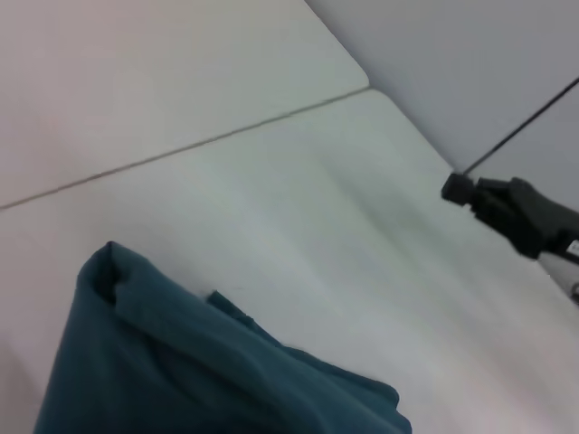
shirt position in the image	(180, 361)
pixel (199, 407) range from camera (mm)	374
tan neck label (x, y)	No tan neck label in this image.
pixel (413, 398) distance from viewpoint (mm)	495
